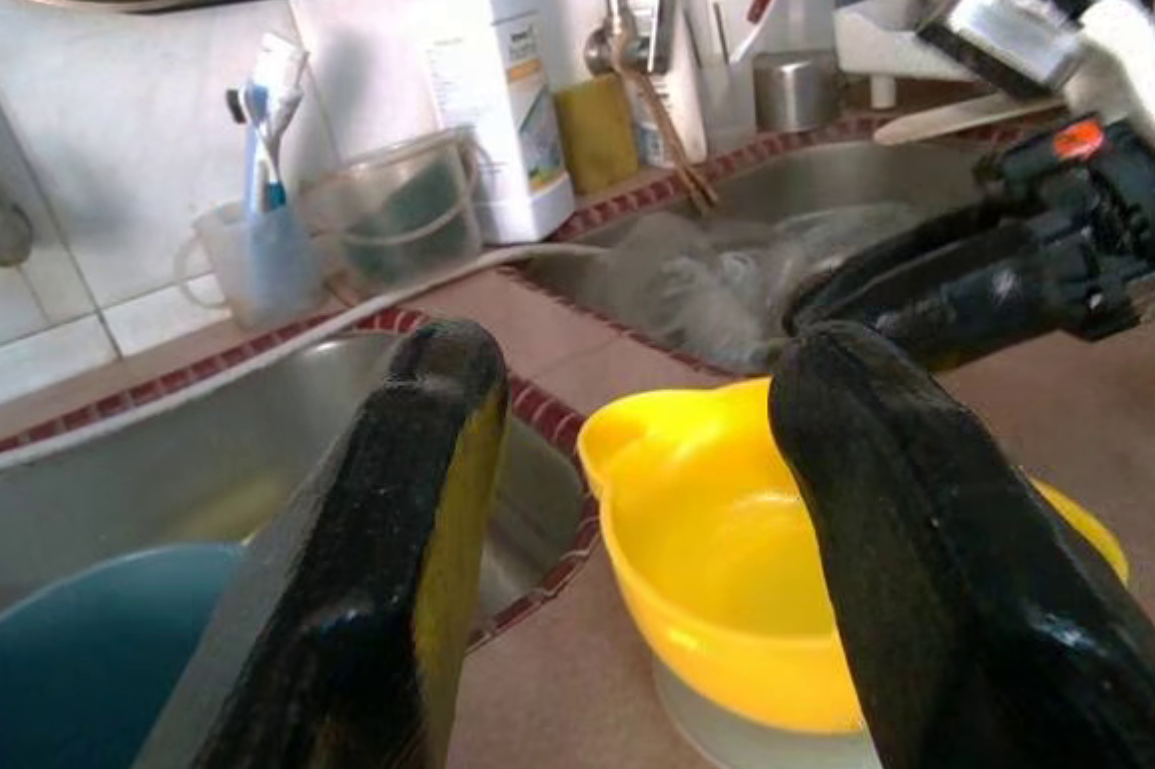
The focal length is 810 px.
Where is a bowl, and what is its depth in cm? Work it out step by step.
Position in the image: (706, 524)
Opposite edges: (667, 392), (764, 724)
Span in pixels = √((764 - 667)² + (724 - 392)²) = 346 px
Real span ≈ 10.6 cm
Distance = focal length · real span / span in pixels = 810 · 10.6 / 346 = 24.8 cm
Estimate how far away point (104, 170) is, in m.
0.53
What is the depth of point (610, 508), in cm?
22.4
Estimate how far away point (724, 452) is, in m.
0.26
